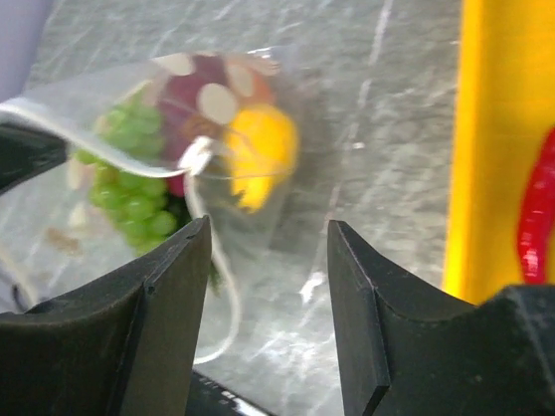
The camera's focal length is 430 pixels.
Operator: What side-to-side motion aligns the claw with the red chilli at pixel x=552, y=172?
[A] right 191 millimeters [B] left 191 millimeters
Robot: A
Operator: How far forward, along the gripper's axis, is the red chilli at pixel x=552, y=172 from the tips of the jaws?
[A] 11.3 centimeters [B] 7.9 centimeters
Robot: A
